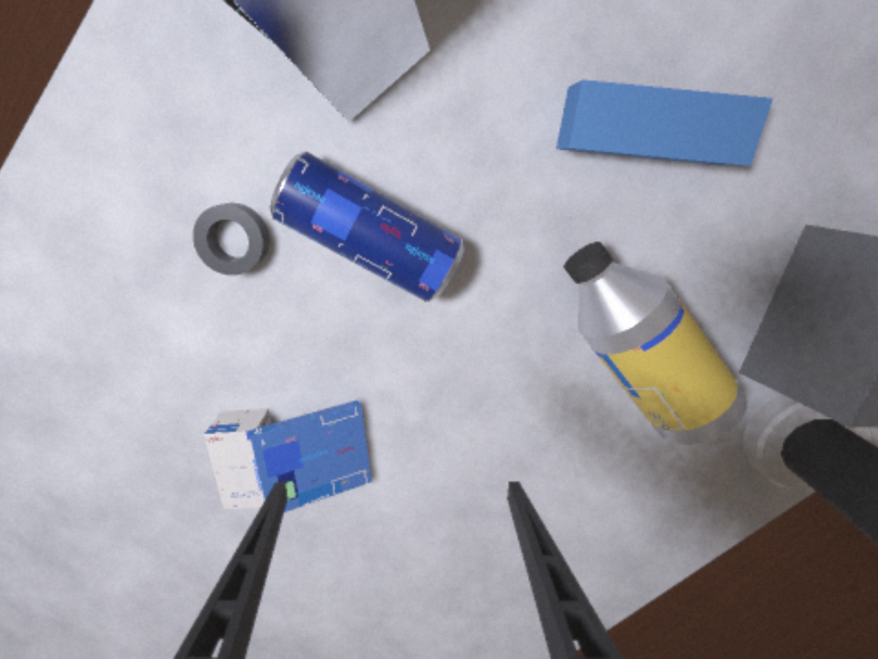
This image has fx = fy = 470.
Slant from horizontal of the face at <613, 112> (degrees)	0
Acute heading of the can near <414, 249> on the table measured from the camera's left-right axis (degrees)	30
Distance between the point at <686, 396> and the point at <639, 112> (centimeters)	19.5
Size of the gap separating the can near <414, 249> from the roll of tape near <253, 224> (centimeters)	1.8
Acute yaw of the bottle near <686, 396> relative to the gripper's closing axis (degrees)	49
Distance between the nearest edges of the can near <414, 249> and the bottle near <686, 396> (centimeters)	7.4
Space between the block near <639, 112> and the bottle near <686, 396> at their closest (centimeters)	5.9
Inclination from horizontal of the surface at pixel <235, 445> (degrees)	0
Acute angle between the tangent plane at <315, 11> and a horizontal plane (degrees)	72
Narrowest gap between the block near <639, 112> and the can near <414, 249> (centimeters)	9.2
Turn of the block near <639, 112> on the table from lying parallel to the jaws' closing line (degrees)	6
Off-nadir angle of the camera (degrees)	19
